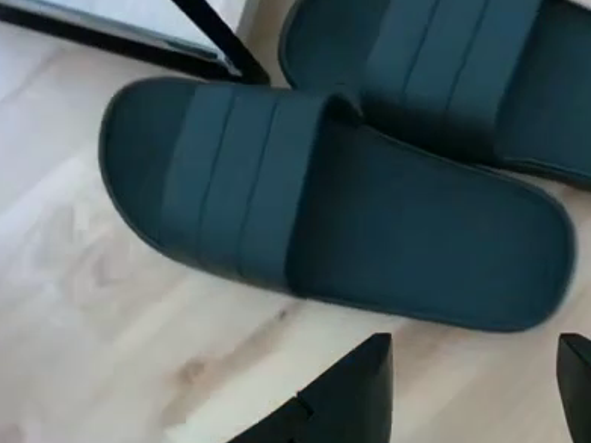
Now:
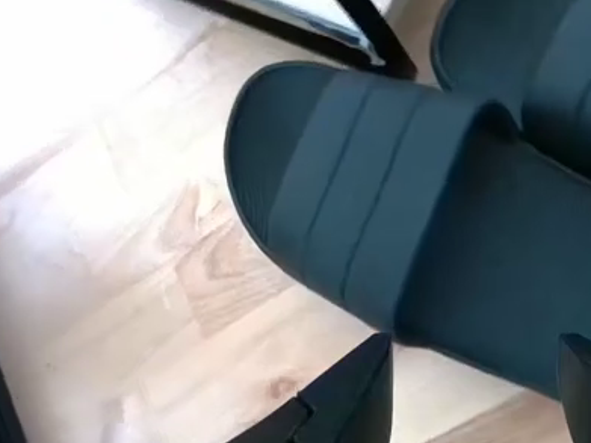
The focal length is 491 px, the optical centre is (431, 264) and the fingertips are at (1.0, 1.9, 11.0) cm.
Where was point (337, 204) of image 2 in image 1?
[221, 193]
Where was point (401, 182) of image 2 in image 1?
[273, 168]
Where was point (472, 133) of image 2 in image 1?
[324, 123]
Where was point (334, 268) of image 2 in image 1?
[228, 251]
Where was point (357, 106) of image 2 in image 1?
[225, 112]
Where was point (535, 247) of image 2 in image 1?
[389, 205]
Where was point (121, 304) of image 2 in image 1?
[2, 330]
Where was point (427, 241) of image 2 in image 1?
[303, 213]
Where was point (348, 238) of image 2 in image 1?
[234, 223]
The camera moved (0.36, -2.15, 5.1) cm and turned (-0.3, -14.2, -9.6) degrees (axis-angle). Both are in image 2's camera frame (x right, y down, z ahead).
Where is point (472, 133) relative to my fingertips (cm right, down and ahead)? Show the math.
In image 1: (324, 123)
Lens distortion: small, but the parallax is too slight for a reliable depth
Estimated depth: about 17.6 cm
Right of the camera = (x - centre x) * depth / focal length = (472 - 431) * 17.6 / 491 = 1.5 cm
Down from the camera = (y - centre y) * depth / focal length = (133 - 264) * 17.6 / 491 = -4.7 cm
Offset = (right, down, depth) - fingertips = (1.5, -4.7, 17.6) - (1.0, 1.9, 11.0) = (0.5, -6.6, 6.6) cm
Between the fingers? no
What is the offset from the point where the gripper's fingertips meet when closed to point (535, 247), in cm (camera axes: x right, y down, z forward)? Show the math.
In image 1: (389, 205)
Lens distortion: small
Without the rotation = (389, 205) rotated by (0.3, 14.2, 9.6) degrees = (522, 206)
Parallax in y = 206 - 247 = -41 px
Pixels from centre = 206 - 264 = -58 px
Depth = (focal length * move down - pixels from centre * move ahead) / parallax = (491 * (-2.15) - (-58) * 5.1) / (-41) = (-1055.65 - (-295.8)) / (-41) = -759.85 / (-41) = 18.5 cm
Right of the camera = (x - centre x) * depth / focal length = (535 - 431) * 18.5 / 491 = 3.9 cm
Down from the camera = (y - centre y) * depth / focal length = (247 - 264) * 18.5 / 491 = -0.6 cm
Offset = (right, down, depth) - fingertips = (3.9, -0.6, 18.5) - (1.0, 1.9, 11.0) = (2.9, -2.5, 7.5) cm
Between the fingers? no
